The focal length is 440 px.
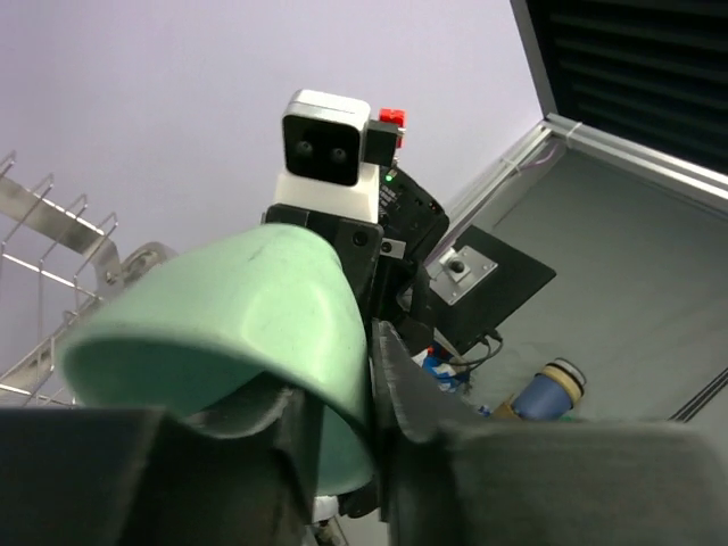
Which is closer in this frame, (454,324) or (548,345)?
(454,324)

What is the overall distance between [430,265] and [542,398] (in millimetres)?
1930

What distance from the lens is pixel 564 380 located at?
98.24 inches

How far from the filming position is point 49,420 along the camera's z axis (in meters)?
0.03

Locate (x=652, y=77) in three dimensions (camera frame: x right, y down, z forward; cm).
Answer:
(148.9, -105.2, 232.1)

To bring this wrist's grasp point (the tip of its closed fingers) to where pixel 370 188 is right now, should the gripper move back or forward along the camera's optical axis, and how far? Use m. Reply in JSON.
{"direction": "forward", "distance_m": 0.099}

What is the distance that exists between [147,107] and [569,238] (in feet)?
10.02

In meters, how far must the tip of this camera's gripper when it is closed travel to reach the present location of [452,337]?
0.65

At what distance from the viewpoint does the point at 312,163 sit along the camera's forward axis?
0.24 meters

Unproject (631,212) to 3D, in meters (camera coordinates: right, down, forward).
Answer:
(1.748, -0.432, 2.948)

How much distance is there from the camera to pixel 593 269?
9.435 feet

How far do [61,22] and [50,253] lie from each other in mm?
212

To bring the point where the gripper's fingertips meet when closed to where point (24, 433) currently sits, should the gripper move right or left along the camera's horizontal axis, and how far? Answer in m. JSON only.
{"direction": "left", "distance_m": 0.018}

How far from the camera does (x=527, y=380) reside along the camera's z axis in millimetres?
2723

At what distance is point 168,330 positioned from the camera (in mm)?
94

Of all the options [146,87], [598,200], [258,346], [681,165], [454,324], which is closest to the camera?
[258,346]

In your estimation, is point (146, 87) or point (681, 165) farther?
point (681, 165)

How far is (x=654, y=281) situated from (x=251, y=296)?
310.5 cm

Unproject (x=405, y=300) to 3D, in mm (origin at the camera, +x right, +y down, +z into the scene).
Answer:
(28, 20, 359)

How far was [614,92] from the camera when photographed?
2.62 metres

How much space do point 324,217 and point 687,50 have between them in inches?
105.07

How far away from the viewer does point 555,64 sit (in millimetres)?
2795

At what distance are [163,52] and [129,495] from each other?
0.52 metres

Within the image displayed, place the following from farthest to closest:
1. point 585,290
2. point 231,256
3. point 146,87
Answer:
point 585,290 > point 146,87 > point 231,256

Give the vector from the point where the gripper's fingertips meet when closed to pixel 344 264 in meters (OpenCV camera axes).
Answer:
(-0.005, -0.030, 0.074)

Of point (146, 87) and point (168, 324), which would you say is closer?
point (168, 324)

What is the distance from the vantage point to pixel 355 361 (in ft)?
0.36
